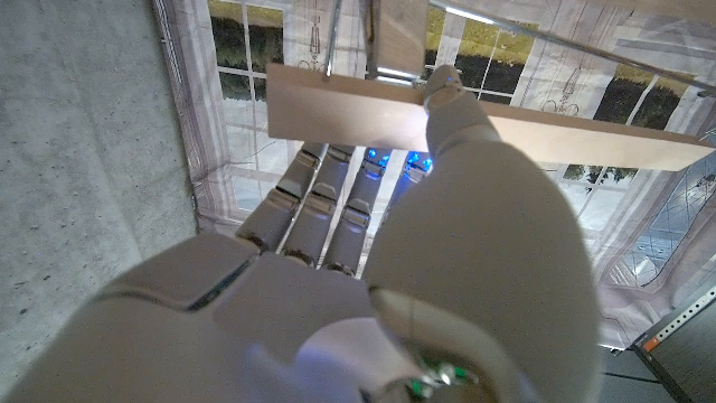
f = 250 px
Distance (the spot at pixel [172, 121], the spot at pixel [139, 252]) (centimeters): 34.6
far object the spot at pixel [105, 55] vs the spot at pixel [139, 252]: spot at pixel [139, 252]
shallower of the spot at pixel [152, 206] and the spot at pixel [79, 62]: spot at pixel [79, 62]
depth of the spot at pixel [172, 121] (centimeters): 70.9
